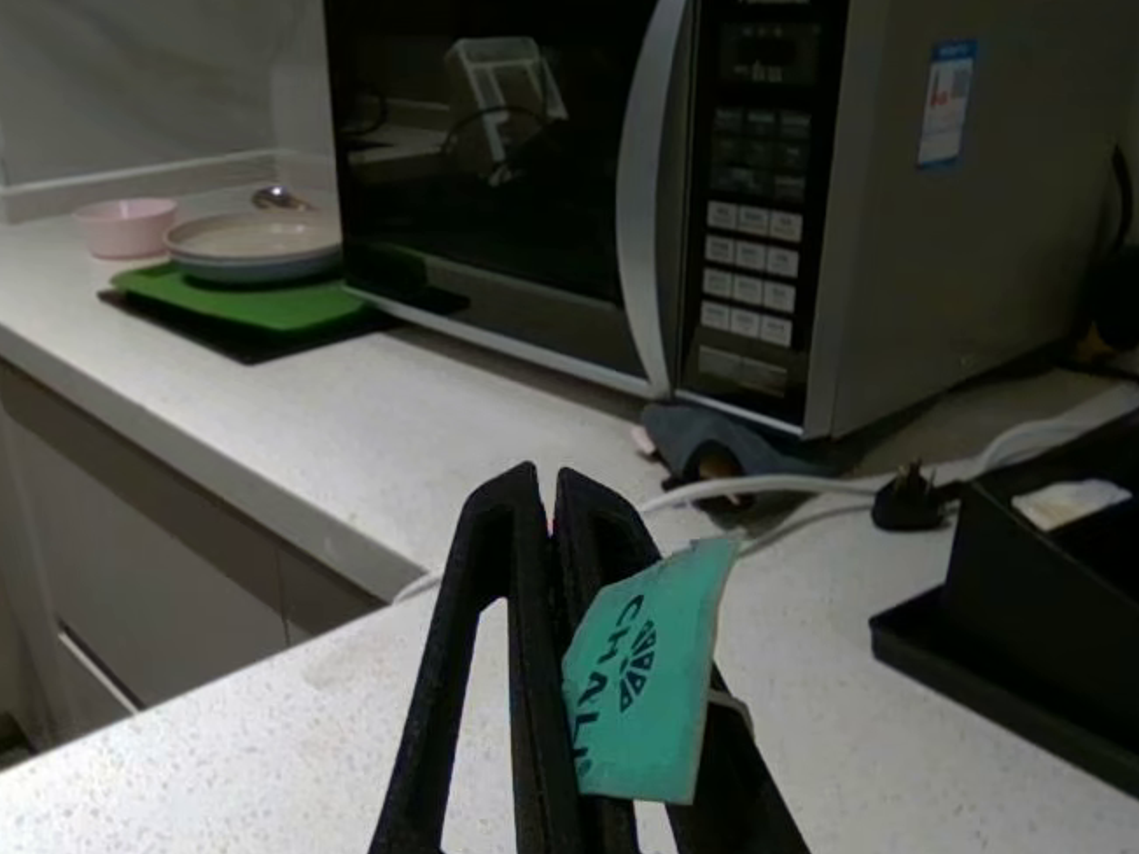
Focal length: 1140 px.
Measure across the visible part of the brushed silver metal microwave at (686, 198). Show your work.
Real size ≈ 56.5 cm
Edges: (342, 213), (1108, 180)
Size in pixels = √((1108 − 342)² + (213 − 180)²) = 767 px
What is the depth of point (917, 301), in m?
0.688
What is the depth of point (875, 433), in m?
0.734
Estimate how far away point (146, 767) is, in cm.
48.0
